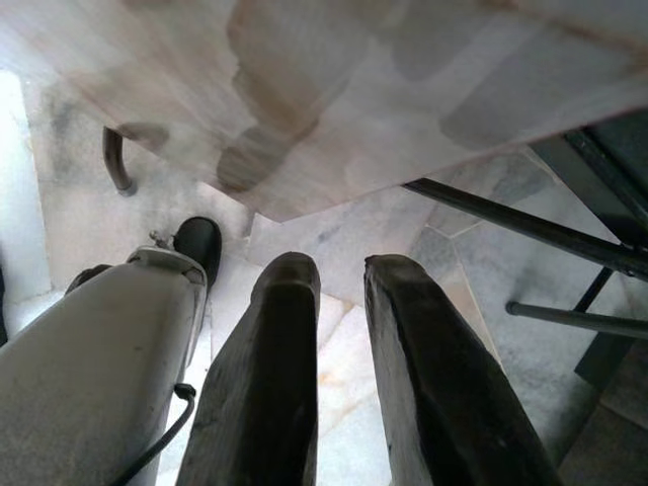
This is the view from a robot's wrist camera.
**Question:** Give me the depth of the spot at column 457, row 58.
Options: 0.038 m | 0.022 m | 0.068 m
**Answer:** 0.068 m

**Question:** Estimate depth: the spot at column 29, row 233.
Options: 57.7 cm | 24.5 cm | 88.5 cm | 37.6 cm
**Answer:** 57.7 cm

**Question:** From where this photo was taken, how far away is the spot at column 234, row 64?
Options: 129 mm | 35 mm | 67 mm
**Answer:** 129 mm

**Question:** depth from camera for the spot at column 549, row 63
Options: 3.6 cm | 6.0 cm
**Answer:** 6.0 cm

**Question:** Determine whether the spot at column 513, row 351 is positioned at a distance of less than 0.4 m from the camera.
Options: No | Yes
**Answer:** No

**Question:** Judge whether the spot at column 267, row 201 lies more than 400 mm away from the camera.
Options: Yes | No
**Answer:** No

